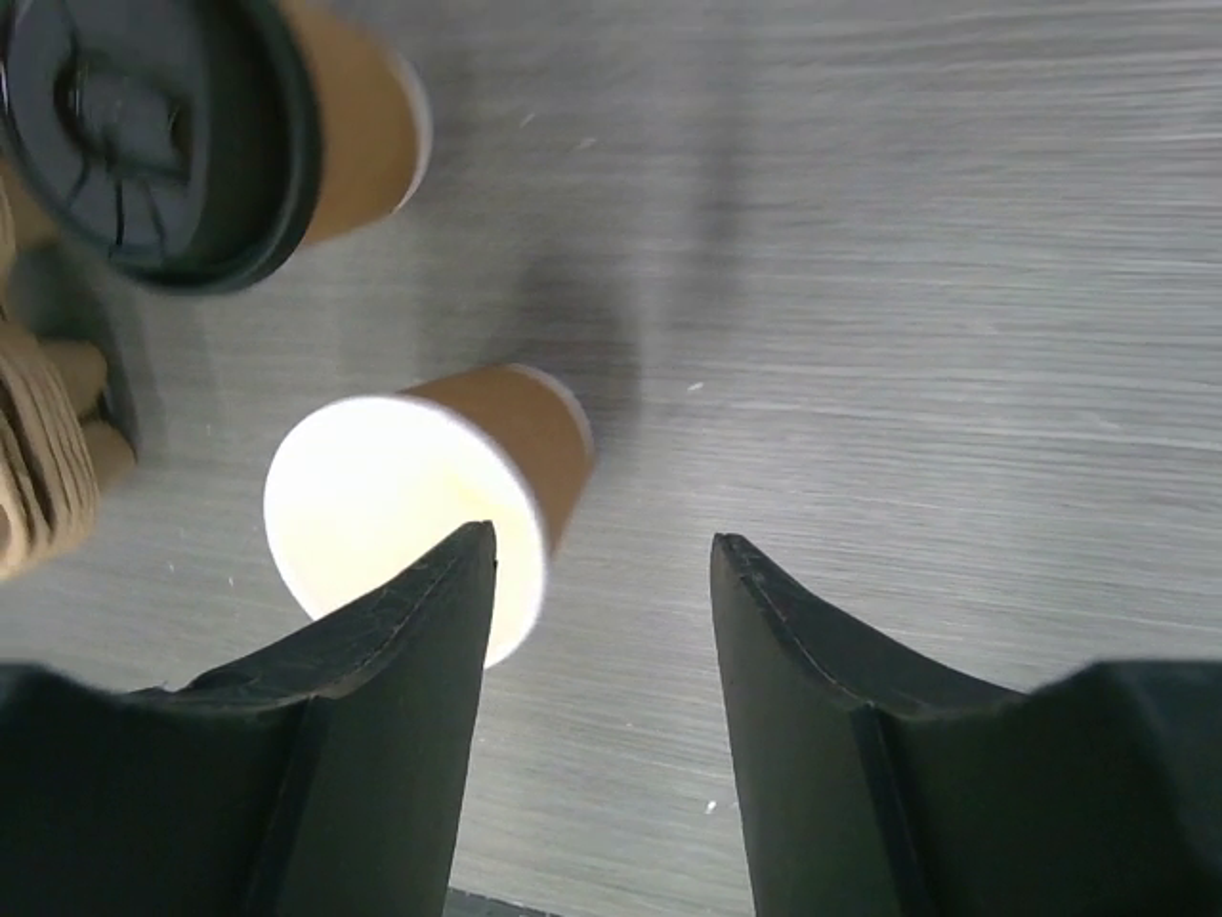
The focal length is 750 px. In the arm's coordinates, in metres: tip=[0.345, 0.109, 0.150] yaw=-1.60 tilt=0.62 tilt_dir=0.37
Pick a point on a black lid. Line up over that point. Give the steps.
Black lid: pixel (163, 132)
Going straight down, the gripper lands at: (704, 399)
Offset right in the image ≈ -0.114 m
Offset up in the image ≈ 0.081 m
Image right, in the arm's axes = (cos(yaw), sin(yaw)) = (cos(-1.60), sin(-1.60)) = (-0.029, -1.000)
Image up, in the arm's axes = (-sin(yaw), cos(yaw)) = (1.000, -0.029)
Move = offset right × image right + offset up × image up = -0.114 × (-0.029, -1.000) + 0.081 × (1.000, -0.029) = (0.084, 0.112) m
New position = tip + move = (0.345, 0.109) + (0.084, 0.112) = (0.429, 0.221) m
Distance to move = √(0.084² + 0.112²) = 0.140 m
Lined up to begin with (within 0.02 m)? 0.140 ≥ 0.02, so no
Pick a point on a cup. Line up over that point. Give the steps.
Cup: pixel (375, 476)
Going straight down, the gripper lands at: (704, 399)
Offset right in the image ≈ -0.076 m
Offset up in the image ≈ -0.006 m
Image right, in the arm's axes = (cos(yaw), sin(yaw)) = (cos(-1.60), sin(-1.60)) = (-0.029, -1.000)
Image up, in the arm's axes = (-sin(yaw), cos(yaw)) = (1.000, -0.029)
Move = offset right × image right + offset up × image up = -0.076 × (-0.029, -1.000) + (-0.006) × (1.000, -0.029) = (-0.004, 0.076) m
New position = tip + move = (0.345, 0.109) + (-0.004, 0.076) = (0.341, 0.185) m
Distance to move = √((-0.004)² + 0.076²) = 0.076 m
Lined up to begin with (within 0.02 m)? 0.076 ≥ 0.02, so no
